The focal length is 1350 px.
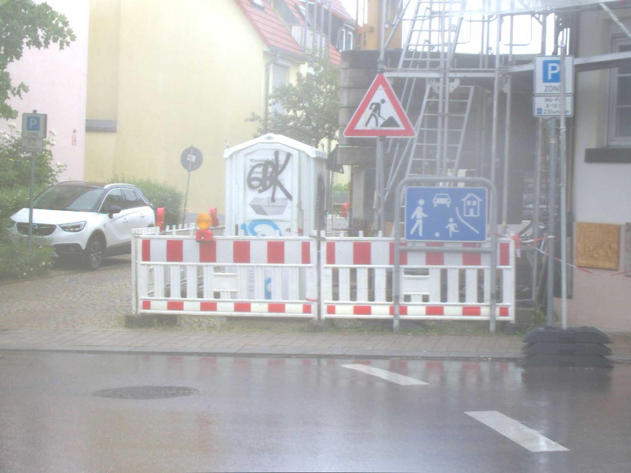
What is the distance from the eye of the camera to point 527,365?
12778 mm

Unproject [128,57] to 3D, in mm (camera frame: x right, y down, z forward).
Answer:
(-5970, -5675, 42969)

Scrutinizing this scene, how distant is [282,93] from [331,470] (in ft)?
113

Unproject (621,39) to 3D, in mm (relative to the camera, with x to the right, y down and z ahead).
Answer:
(3492, -2239, 15473)

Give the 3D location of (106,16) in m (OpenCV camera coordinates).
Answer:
(-6.68, -6.99, 43.10)

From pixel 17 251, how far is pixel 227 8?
67.1ft

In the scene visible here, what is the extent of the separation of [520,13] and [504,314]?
333cm

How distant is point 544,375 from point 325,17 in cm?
3437

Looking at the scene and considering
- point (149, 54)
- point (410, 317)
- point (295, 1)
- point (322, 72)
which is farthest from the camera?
point (295, 1)

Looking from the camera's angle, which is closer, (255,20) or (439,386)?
(439,386)

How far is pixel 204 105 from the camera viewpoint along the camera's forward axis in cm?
4110

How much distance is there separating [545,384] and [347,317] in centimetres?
333

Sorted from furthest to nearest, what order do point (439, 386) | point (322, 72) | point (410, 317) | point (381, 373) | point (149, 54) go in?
1. point (149, 54)
2. point (322, 72)
3. point (410, 317)
4. point (381, 373)
5. point (439, 386)

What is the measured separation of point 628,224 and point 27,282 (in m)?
10.4

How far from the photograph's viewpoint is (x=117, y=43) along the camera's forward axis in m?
43.0

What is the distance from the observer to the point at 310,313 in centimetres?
1514

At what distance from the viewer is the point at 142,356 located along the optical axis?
13678 millimetres

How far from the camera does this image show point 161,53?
136ft

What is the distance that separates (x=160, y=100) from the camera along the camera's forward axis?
41.5 m

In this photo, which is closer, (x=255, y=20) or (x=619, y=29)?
(x=619, y=29)

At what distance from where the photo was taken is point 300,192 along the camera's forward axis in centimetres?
1605

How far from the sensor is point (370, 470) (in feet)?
25.5
